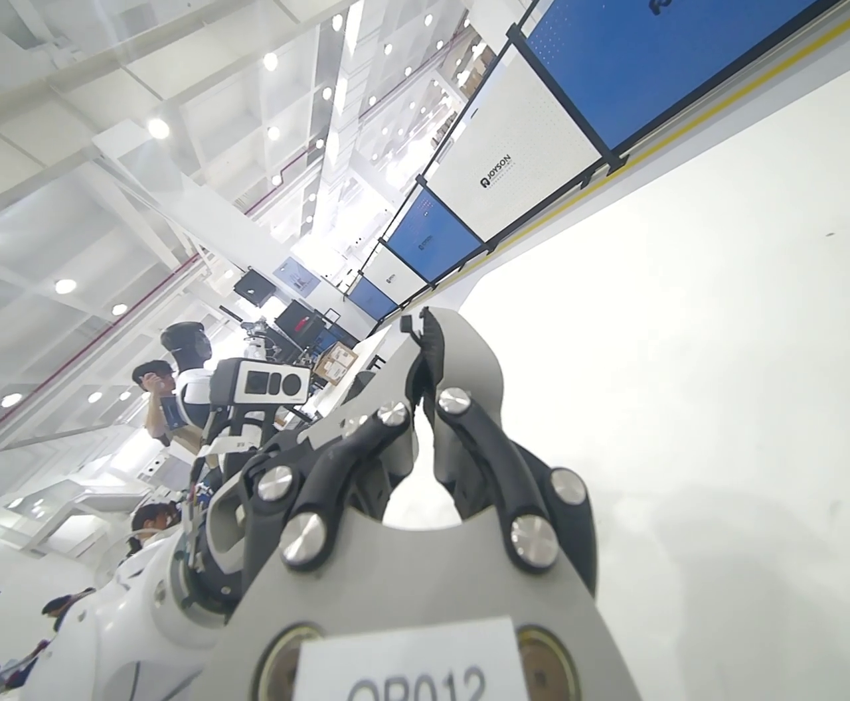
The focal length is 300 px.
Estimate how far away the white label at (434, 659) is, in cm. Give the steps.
Actual size: about 3.2 cm
Opposite edges: (299, 659), (519, 659)
Size in the image = 519 - 299 = 220 px
Depth = focal length * actual size / size in the image = 300 * 3.2 / 220 = 4.4 cm
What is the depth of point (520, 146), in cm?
198.1
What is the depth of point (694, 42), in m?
1.331
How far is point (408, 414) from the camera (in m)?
0.087
